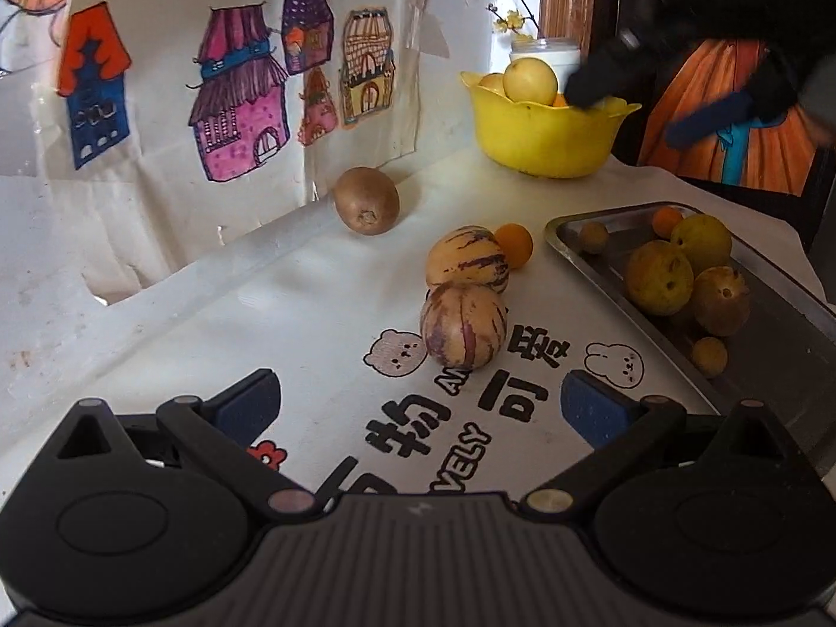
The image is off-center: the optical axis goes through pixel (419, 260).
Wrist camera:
Prompt: Taking the camera as the origin, where is the brown kiwi? Express it as x, y, z in centimeters along x right, y down, z forward.
Response: (-4.1, -5.2, 33.5)

